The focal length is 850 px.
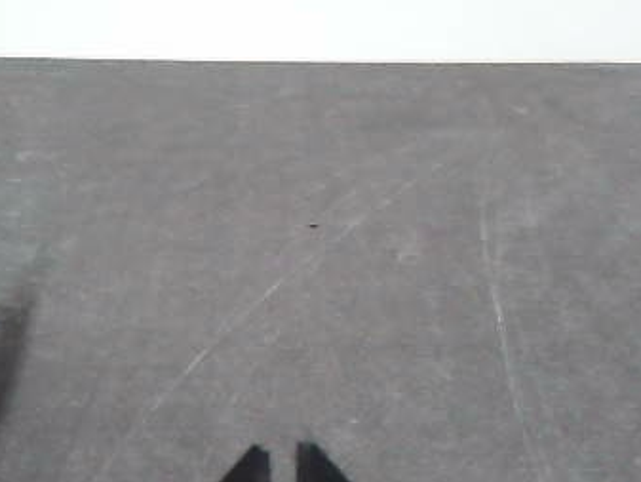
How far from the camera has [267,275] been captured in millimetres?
420

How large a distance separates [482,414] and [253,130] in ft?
1.02

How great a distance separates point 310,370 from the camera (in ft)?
1.16

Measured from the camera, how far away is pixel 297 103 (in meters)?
0.64

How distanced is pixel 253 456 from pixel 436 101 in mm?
566

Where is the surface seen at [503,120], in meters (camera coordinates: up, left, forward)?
(0.087, -0.132, 0.632)

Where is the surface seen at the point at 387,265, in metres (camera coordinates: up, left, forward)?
(-0.013, -0.034, 0.435)

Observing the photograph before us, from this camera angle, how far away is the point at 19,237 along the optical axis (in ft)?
1.44

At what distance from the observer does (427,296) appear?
412 mm

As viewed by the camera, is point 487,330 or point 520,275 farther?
point 520,275

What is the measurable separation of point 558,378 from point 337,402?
95 millimetres

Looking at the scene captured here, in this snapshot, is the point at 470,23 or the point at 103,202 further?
the point at 470,23

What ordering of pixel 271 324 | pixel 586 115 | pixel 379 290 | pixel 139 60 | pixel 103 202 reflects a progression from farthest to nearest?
pixel 139 60, pixel 586 115, pixel 103 202, pixel 379 290, pixel 271 324

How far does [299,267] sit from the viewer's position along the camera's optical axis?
429 millimetres

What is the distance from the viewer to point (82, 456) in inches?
11.92

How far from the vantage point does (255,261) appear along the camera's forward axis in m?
0.43

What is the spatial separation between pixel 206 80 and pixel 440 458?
17.25 inches

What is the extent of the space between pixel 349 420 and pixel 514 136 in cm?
33.4

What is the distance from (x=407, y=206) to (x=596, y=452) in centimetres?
20.6

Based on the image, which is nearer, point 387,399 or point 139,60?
point 387,399

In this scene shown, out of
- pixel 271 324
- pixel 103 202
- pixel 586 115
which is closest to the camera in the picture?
pixel 271 324

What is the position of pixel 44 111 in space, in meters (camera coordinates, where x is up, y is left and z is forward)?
(0.091, 0.194, 0.598)

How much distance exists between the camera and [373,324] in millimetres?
388
